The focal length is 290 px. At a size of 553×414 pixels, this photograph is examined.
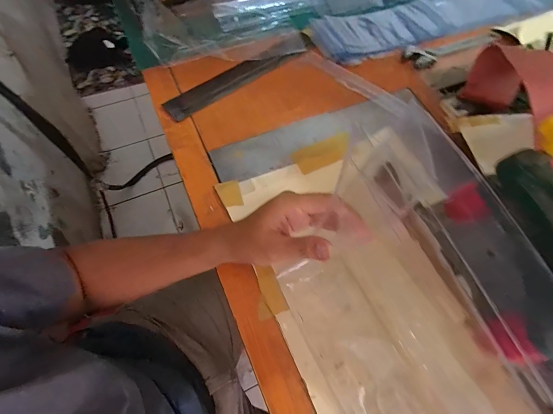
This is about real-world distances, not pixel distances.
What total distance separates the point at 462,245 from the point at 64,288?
0.432 meters

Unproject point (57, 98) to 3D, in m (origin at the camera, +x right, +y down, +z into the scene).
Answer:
(-1.035, -0.515, 1.358)

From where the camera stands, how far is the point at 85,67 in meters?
1.870

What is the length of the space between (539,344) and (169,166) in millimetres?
1435

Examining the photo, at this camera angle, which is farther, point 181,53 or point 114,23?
point 114,23

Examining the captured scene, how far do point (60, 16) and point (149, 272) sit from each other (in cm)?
237.2

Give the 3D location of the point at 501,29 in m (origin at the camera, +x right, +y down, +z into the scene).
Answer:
(0.496, -0.393, 0.637)

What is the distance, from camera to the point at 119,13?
1.769 m

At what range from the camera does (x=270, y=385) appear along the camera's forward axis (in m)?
0.334

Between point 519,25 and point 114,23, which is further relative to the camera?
point 114,23

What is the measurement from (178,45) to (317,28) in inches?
10.32

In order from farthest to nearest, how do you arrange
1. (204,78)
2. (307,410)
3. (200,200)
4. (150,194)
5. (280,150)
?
1. (150,194)
2. (204,78)
3. (280,150)
4. (200,200)
5. (307,410)

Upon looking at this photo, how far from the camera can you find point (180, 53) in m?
0.533

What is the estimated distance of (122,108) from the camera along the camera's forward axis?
1680mm

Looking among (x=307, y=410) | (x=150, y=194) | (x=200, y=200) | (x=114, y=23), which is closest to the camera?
(x=307, y=410)

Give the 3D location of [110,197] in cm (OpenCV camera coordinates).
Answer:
(-75.3, -4.2, 130.4)

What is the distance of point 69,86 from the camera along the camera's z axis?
1363mm

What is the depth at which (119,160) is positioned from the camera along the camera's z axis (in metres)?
1.489

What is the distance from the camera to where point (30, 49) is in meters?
1.165

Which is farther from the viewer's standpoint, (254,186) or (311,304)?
(254,186)

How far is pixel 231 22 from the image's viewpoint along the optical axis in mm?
593

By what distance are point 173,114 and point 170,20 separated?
27.5 centimetres

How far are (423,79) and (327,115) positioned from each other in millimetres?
253
